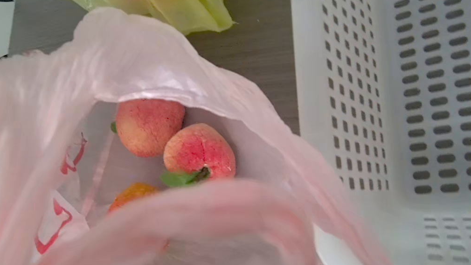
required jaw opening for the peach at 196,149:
0.037 meters
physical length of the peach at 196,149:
0.057 meters
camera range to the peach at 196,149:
0.257 meters
